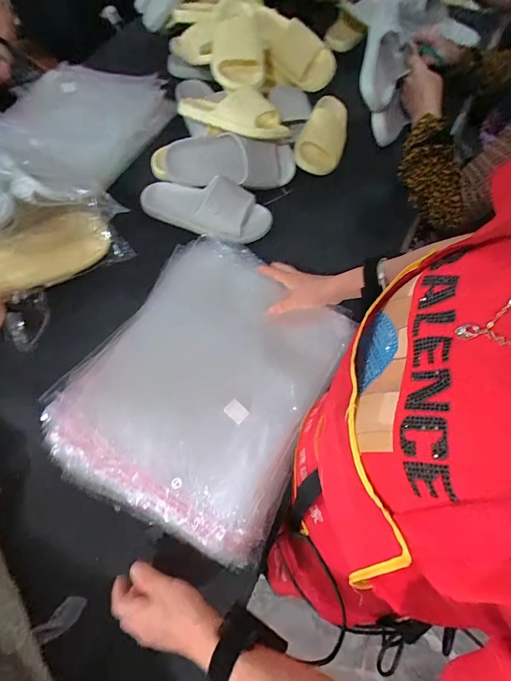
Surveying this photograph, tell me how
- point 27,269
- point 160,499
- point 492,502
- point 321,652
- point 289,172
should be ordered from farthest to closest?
point 321,652, point 289,172, point 27,269, point 160,499, point 492,502

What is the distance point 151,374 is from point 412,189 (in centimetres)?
63.1

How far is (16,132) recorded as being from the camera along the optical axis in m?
0.774

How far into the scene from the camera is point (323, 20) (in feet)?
3.077

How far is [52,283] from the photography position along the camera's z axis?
67.9 centimetres

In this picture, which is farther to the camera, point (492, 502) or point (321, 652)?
point (321, 652)

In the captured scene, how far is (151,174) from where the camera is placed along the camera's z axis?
814mm

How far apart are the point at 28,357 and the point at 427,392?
0.653m

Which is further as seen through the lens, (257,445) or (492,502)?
(257,445)

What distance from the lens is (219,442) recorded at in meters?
0.538

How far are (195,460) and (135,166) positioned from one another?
632 millimetres

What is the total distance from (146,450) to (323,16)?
3.576 ft

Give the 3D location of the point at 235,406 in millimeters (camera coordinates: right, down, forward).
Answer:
(-29, 98, 555)

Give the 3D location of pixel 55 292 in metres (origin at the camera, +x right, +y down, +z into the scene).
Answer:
(-0.360, -0.086, 0.678)

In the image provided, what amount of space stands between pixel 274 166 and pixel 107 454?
2.035ft

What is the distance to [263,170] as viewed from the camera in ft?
2.473

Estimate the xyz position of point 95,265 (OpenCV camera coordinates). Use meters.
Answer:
(-0.304, -0.143, 0.714)

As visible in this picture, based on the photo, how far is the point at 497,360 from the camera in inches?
7.86

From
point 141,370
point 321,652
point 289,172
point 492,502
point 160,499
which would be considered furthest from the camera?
point 321,652

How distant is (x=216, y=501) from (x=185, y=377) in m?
0.184

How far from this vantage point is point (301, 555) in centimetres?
51.1

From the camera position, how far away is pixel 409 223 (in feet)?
2.570

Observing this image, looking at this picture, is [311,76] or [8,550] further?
[311,76]
